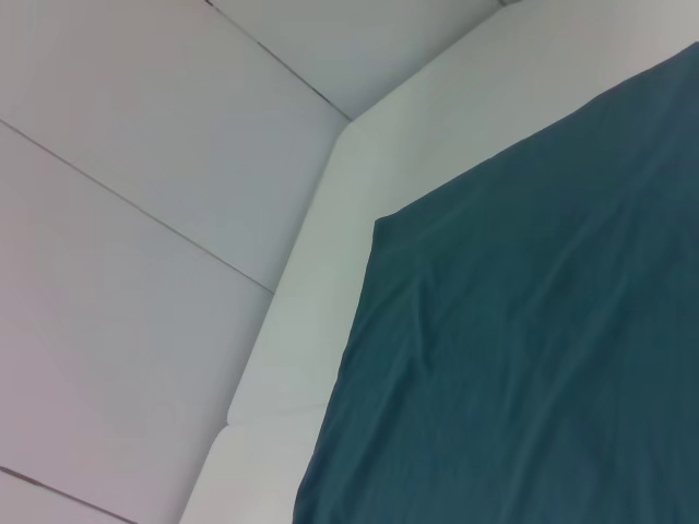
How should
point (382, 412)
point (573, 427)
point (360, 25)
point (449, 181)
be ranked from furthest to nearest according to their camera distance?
point (360, 25)
point (449, 181)
point (382, 412)
point (573, 427)

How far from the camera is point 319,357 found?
0.807 meters

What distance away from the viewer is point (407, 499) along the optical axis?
54.0 centimetres

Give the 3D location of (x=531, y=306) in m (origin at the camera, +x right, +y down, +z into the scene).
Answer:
(0.146, 0.034, 0.552)

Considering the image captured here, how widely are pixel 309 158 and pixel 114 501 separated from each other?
633 mm

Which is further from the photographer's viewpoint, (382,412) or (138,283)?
(138,283)

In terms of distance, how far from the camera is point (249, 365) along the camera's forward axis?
0.972 metres

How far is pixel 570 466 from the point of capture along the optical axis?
434mm

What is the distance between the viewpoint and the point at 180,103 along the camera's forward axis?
1054mm

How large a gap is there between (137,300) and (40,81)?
33.6 centimetres

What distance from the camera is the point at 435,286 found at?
2.245 feet

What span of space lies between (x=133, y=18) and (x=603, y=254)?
0.835 metres

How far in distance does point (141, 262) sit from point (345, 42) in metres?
0.485

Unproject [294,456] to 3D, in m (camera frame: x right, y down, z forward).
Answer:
(-0.067, 0.210, 0.726)

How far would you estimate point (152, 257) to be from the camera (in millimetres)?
968

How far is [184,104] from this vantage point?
3.470 ft

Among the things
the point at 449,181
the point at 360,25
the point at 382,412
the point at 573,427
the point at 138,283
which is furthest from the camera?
the point at 360,25

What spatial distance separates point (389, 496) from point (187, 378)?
46.9 centimetres

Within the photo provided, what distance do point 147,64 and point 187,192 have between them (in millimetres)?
208

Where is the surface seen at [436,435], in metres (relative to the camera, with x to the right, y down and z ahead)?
(0.067, 0.143, 0.556)

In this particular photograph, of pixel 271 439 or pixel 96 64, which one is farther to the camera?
pixel 96 64

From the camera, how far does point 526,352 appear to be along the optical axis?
525mm

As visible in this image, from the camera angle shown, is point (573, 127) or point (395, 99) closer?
point (573, 127)
